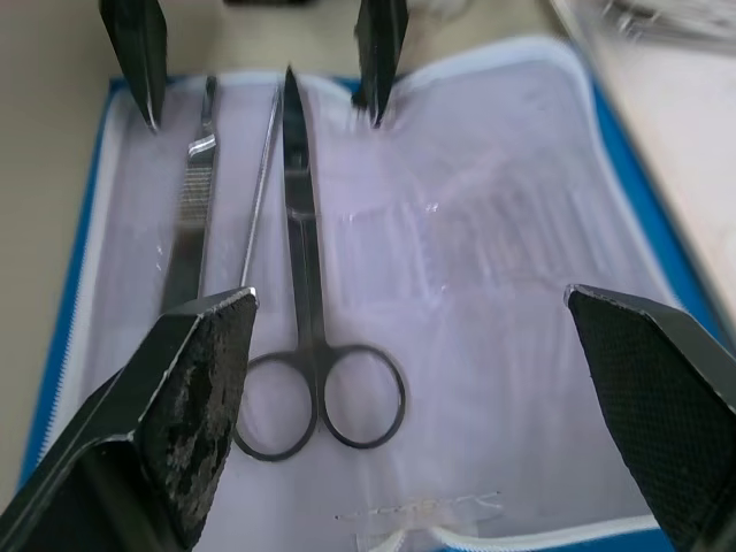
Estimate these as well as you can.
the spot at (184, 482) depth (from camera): 6.3 centimetres.
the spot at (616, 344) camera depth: 8.0 centimetres.
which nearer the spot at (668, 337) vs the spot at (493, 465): The spot at (668, 337).
